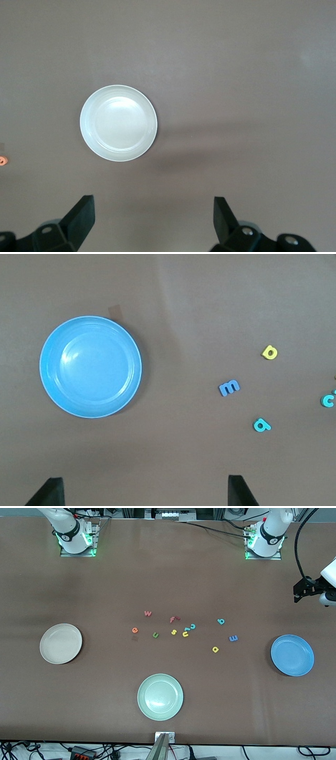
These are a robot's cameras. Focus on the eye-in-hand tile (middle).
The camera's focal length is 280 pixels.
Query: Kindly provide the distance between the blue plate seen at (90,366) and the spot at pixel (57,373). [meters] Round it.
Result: 0.07 metres
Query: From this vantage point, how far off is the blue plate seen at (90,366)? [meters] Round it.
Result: 0.55 metres
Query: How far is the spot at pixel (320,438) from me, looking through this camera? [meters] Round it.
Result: 0.57 metres
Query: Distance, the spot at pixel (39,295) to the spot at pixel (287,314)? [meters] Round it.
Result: 0.50 metres
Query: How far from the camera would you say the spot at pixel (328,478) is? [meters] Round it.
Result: 0.58 metres
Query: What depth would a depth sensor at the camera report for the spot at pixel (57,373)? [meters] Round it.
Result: 0.55 metres
